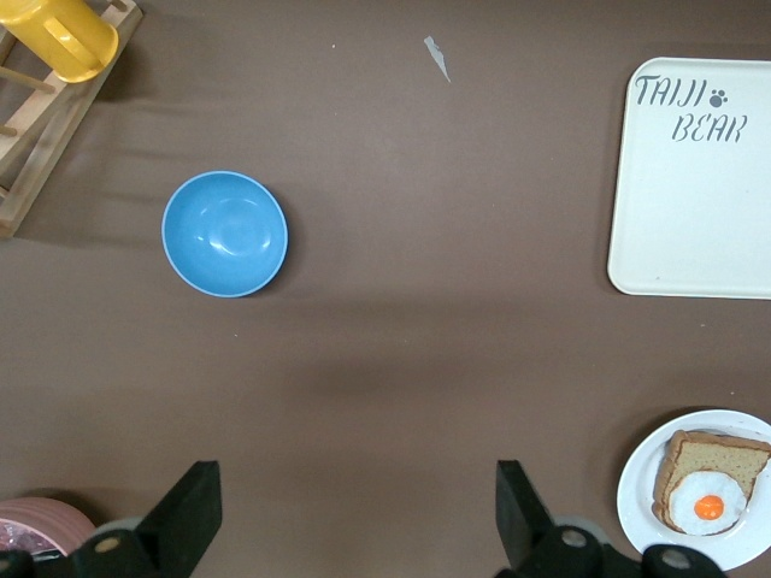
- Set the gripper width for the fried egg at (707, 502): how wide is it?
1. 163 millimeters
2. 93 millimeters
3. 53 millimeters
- 2.
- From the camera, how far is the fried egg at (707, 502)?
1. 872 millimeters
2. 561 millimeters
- 2.
